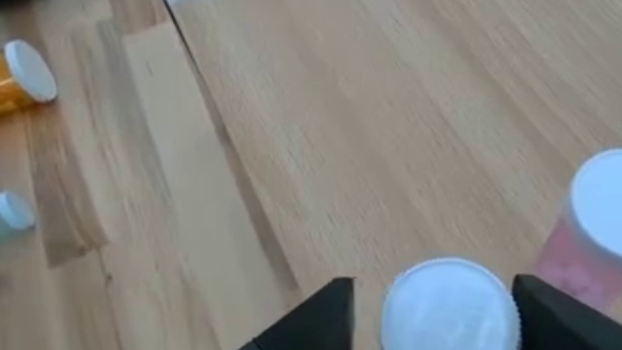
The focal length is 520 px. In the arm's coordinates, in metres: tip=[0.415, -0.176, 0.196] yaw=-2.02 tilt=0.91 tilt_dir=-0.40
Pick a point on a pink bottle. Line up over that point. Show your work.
Pink bottle: pixel (449, 339)
Where the gripper would land: (435, 299)
Offset right in the image ≈ 0.002 m
Offset up in the image ≈ -0.013 m
Image right, in the arm's axes = (cos(yaw), sin(yaw)) = (cos(-2.02), sin(-2.02)) = (-0.434, -0.901)
Image up, in the arm's axes = (-sin(yaw), cos(yaw)) = (0.901, -0.434)
Move = offset right × image right + offset up × image up = 0.002 × (-0.434, -0.901) + (-0.013) × (0.901, -0.434) = (-0.013, 0.004) m
Target = tip + move = (0.415, -0.176) + (-0.013, 0.004) = (0.402, -0.172) m
Distance to move = √((-0.013)² + 0.004²) = 0.014 m
Lined up before the move (within 0.02 m)? 0.014 < 0.02, so yes
